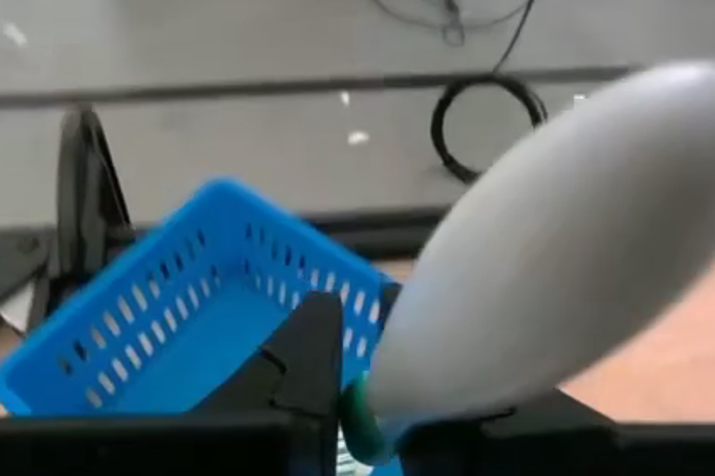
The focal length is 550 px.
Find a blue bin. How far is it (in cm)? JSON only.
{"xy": [168, 320], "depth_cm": 23.8}
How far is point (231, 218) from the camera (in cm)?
23.9
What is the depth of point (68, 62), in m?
1.710
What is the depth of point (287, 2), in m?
1.949
